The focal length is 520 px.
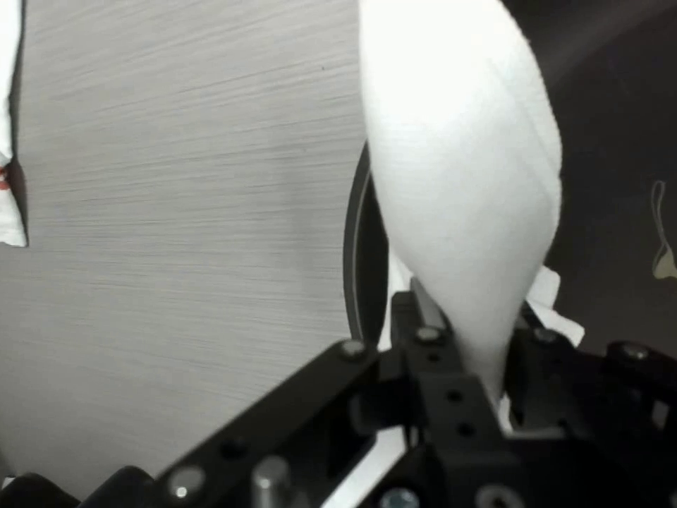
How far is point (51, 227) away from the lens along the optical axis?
1.504ft

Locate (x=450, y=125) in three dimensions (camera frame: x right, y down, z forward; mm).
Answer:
(26, -30, 119)

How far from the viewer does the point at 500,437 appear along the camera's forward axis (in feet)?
0.28

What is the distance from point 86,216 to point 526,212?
38.9cm

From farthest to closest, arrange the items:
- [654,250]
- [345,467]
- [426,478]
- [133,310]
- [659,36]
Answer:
[133,310], [654,250], [659,36], [345,467], [426,478]

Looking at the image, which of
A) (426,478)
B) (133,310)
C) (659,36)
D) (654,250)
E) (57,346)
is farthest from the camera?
(57,346)

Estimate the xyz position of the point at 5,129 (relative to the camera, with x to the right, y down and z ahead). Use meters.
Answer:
(-0.260, -0.098, 0.417)

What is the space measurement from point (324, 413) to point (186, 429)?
42.4cm

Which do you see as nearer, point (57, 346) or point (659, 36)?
point (659, 36)

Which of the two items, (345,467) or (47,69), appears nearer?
(345,467)

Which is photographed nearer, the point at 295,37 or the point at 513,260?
the point at 513,260

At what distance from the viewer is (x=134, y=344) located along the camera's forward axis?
467mm

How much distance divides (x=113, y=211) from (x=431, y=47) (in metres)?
0.35

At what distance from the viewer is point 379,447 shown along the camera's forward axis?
122 mm

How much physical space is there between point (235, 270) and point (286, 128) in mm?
116

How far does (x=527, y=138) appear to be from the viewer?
122 mm

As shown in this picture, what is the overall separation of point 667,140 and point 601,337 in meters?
0.09

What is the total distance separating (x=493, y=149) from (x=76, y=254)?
0.43 metres

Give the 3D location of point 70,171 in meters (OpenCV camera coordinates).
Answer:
(-0.209, -0.064, 0.412)

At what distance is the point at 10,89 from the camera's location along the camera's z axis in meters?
0.41

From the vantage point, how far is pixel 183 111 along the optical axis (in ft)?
1.07

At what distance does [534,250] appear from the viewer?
132 mm

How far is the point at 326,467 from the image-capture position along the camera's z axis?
106 millimetres
